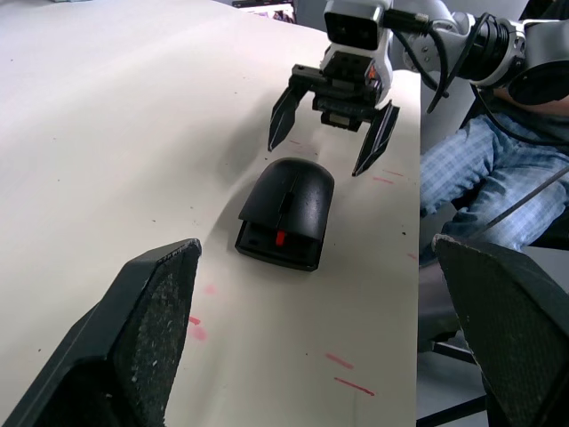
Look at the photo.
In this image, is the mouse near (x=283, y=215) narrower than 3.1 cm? No.
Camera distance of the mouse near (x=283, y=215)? About 23 cm.
